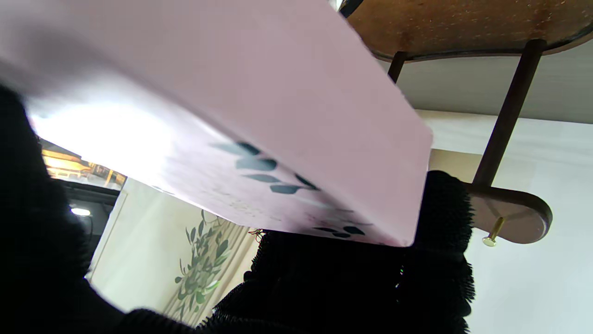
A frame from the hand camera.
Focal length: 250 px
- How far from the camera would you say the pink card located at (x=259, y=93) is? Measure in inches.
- 2.0 inches
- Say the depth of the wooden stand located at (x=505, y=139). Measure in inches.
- 8.5 inches
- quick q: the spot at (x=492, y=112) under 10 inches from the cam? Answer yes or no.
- no
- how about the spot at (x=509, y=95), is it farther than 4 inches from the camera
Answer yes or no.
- yes
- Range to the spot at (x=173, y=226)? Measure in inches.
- 34.7 inches
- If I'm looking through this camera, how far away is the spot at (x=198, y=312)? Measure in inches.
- 28.4 inches
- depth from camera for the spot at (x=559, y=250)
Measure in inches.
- 13.0 inches
